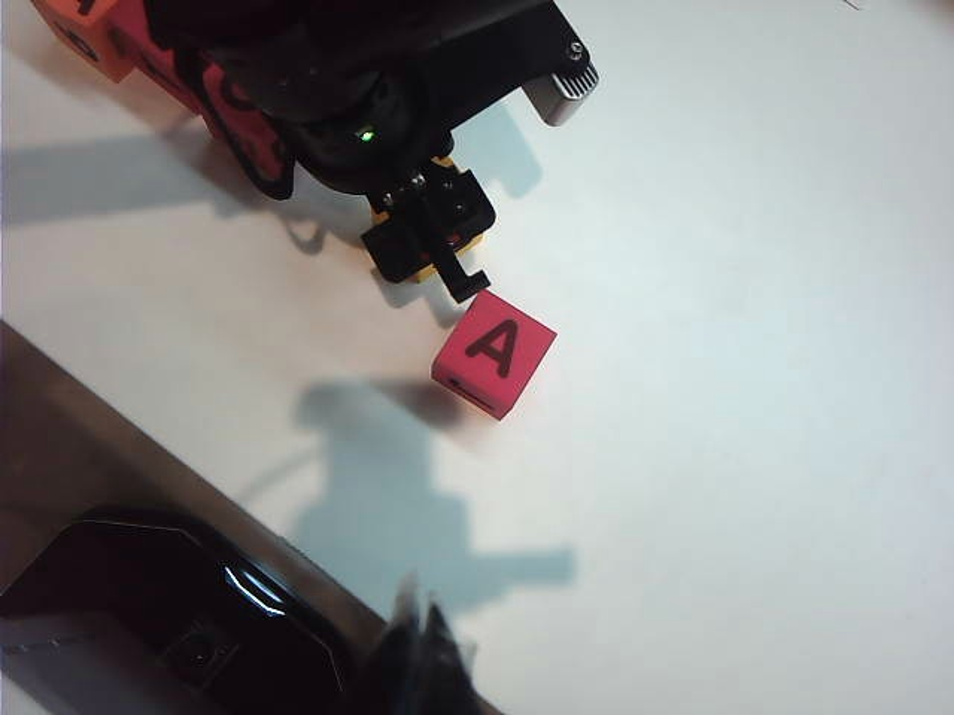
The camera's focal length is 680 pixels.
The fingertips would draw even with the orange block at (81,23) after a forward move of 37 centimetres.
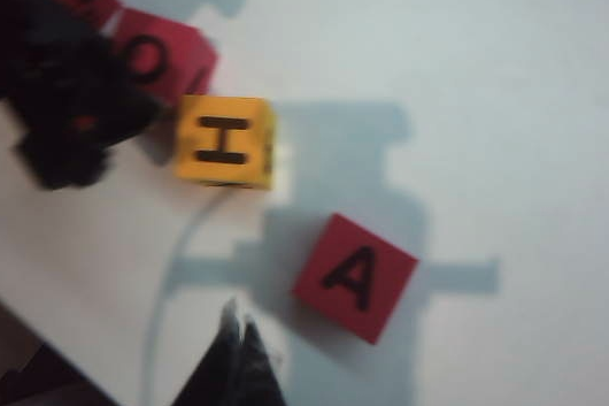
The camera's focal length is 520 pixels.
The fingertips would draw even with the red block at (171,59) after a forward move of 22 centimetres.
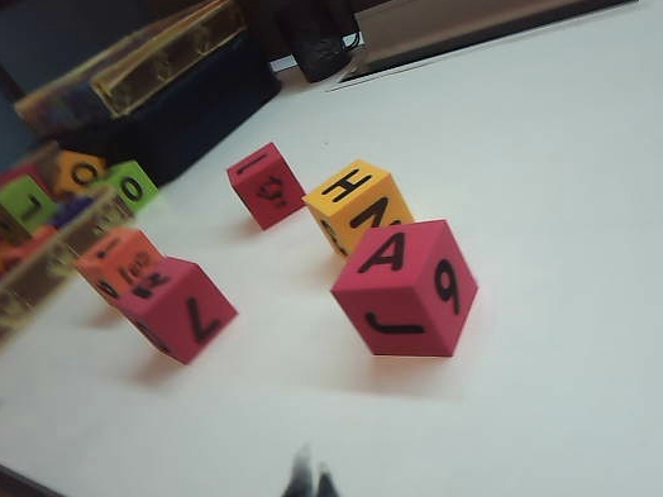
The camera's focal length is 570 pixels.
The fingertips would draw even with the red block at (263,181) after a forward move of 39 centimetres.
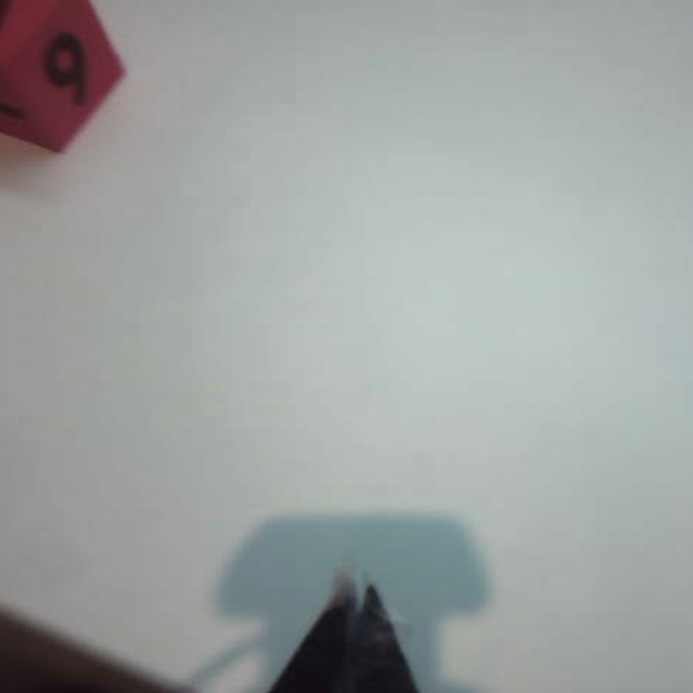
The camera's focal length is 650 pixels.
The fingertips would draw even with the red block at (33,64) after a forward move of 21 centimetres.
